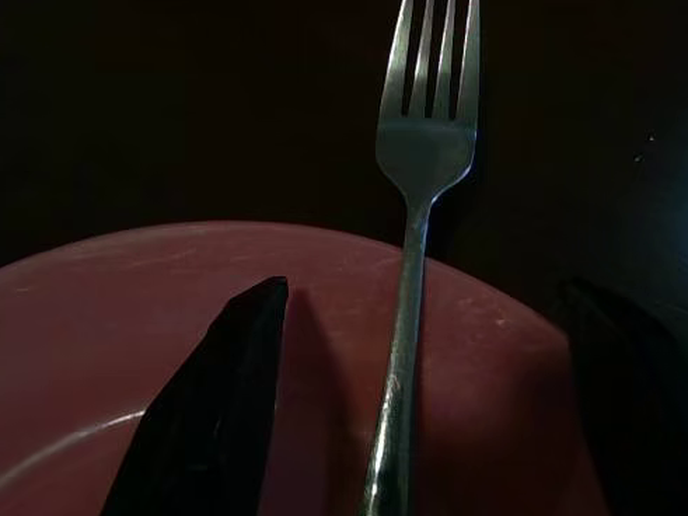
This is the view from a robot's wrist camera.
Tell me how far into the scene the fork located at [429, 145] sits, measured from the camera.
12.3 cm
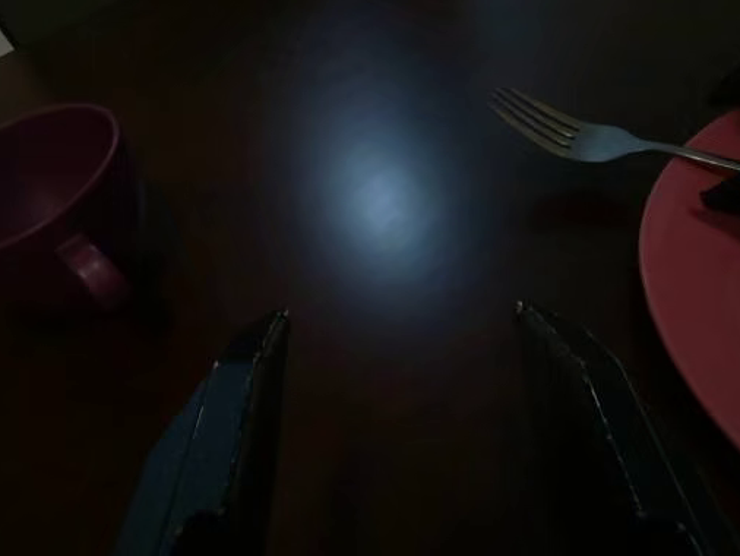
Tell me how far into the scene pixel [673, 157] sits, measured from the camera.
22.3 cm
